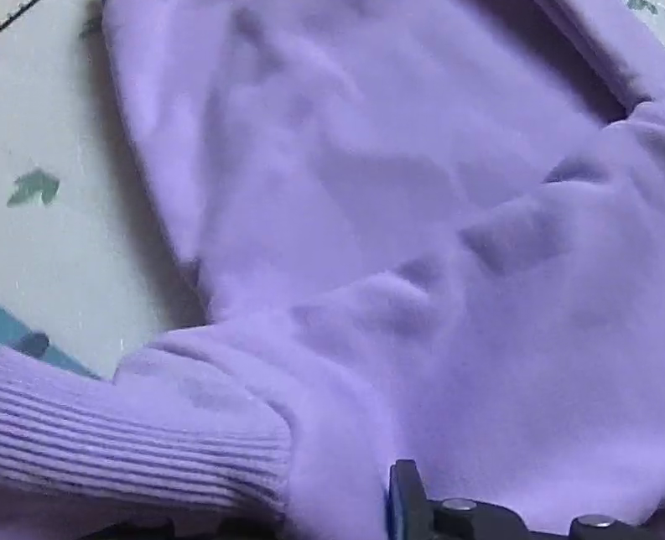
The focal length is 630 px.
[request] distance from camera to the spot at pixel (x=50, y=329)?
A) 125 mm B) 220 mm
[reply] B)
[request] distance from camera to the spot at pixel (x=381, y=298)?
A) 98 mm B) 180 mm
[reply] B)
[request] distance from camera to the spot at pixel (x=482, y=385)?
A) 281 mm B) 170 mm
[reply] B)
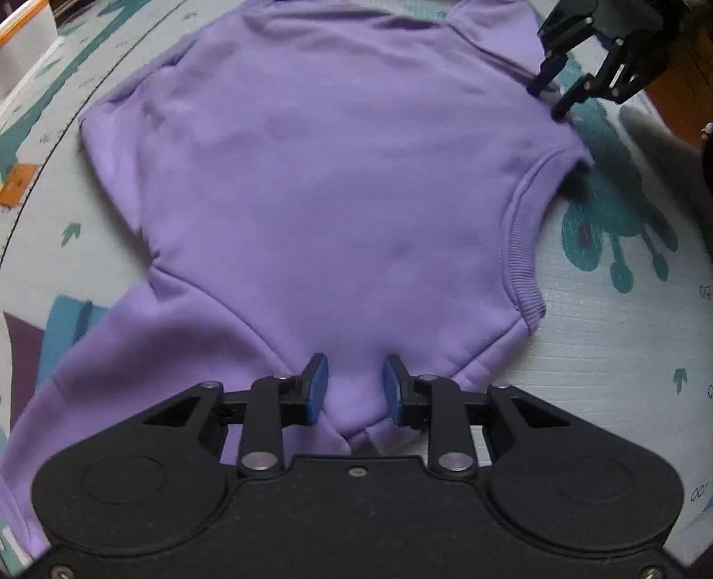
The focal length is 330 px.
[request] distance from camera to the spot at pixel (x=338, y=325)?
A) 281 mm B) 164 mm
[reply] B)
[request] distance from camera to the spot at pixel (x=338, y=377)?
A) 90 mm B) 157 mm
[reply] B)
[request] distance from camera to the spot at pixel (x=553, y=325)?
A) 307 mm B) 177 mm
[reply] B)
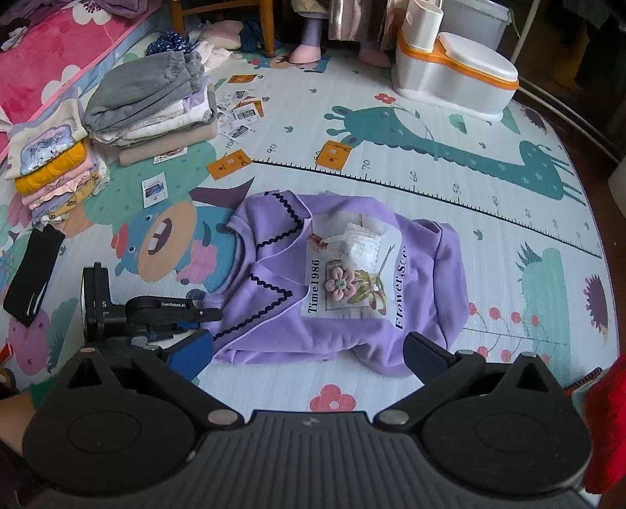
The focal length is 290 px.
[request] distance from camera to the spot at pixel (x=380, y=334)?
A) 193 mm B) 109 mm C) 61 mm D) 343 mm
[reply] D)
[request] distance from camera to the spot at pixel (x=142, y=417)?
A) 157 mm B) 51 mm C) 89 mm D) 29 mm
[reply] B)
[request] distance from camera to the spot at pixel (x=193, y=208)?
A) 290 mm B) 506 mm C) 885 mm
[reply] B)
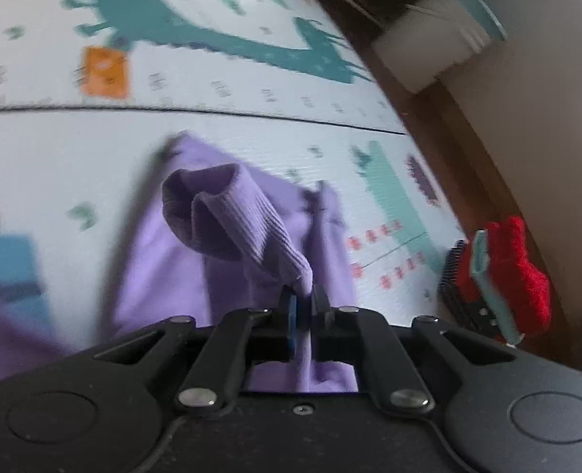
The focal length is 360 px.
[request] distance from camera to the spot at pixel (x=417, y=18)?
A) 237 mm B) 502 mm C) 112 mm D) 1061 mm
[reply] D)
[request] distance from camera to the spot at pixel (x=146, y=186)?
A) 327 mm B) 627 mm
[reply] A)
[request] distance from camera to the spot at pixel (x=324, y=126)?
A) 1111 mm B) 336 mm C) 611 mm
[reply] C)
